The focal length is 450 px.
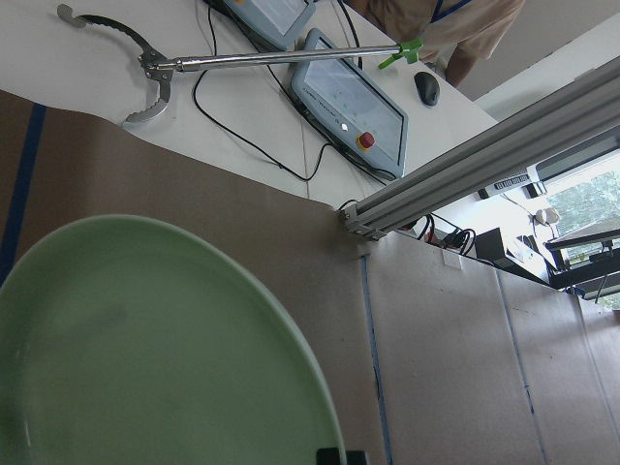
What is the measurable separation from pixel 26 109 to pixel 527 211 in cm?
150.5

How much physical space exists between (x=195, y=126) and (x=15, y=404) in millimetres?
494

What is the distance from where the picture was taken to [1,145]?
357 mm

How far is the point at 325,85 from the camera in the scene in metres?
0.879

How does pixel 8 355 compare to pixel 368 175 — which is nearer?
pixel 8 355

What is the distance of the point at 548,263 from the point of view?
4.353 feet

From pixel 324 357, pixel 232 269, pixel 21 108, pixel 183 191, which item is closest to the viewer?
pixel 232 269

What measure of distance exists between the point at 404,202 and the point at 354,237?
9.8 cm

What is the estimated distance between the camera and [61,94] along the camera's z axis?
1.727 feet

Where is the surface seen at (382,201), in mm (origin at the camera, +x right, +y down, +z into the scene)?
(92, -44, 580)

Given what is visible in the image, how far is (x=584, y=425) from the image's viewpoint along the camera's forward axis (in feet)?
3.013

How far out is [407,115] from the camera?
1.073m

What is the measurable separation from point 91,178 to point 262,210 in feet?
0.619

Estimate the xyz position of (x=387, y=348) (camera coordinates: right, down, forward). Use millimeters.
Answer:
(101, 147, 586)

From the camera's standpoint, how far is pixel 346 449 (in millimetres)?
479

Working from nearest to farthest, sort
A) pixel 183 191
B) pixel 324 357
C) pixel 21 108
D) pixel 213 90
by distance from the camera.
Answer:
1. pixel 21 108
2. pixel 183 191
3. pixel 324 357
4. pixel 213 90

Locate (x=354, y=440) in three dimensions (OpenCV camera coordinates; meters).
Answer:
(0.047, 0.223, 0.490)

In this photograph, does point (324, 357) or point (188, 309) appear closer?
point (188, 309)

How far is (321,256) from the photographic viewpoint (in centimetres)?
56.5

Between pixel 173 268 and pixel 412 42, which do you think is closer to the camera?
pixel 173 268

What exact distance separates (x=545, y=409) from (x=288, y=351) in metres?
0.806

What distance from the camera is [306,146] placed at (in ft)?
2.668
